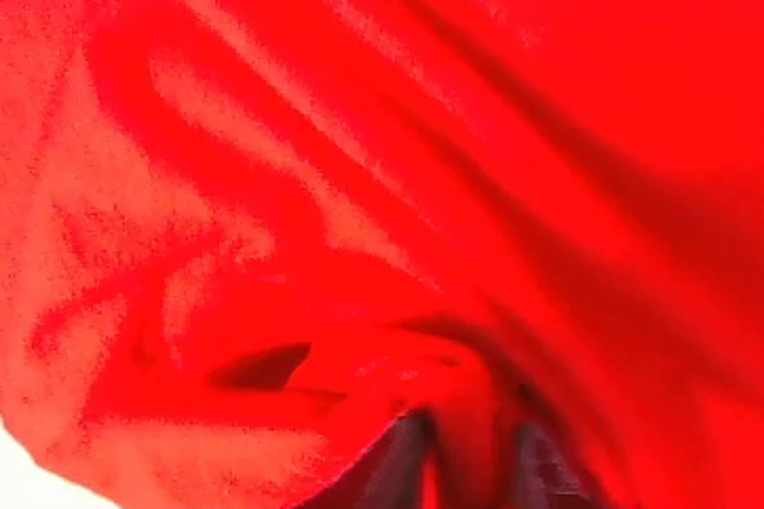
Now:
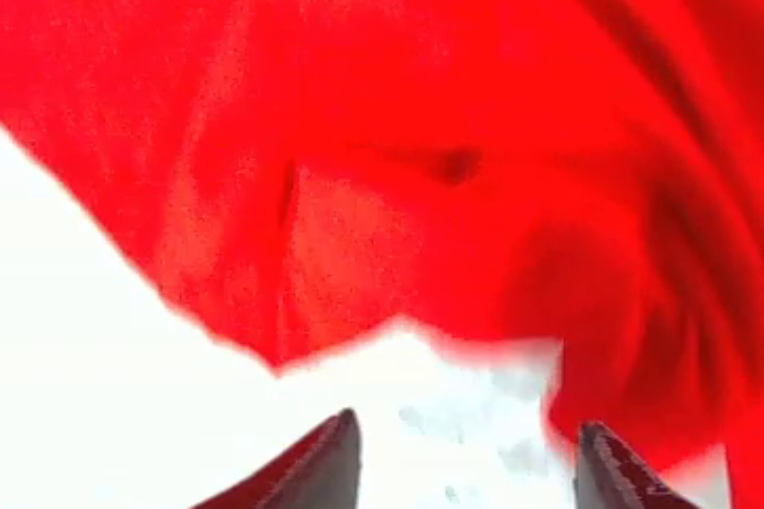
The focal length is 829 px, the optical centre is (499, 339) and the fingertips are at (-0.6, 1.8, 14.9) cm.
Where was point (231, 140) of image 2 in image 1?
[64, 332]
